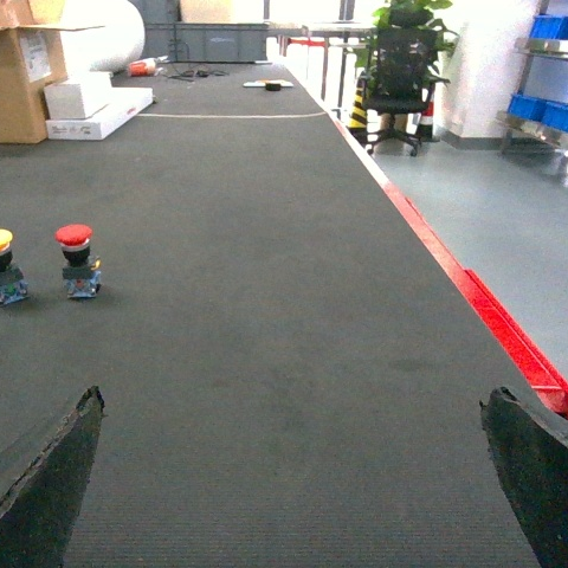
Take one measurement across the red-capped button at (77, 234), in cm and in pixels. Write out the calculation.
True size ≈ 3.8 cm
Endpoints: (56, 234), (91, 234)
Size in pixels = 91 - 56 = 35 px
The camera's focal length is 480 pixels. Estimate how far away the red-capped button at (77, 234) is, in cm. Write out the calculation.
Depth = focal length · true size / size in pixels = 480 · 3.8 / 35 = 52.1 cm
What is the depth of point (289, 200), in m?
0.835
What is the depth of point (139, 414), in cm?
39.0
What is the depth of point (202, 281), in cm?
58.1
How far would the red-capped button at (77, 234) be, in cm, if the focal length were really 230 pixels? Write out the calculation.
Depth = focal length · true size / size in pixels = 230 · 3.8 / 35 = 25.0 cm
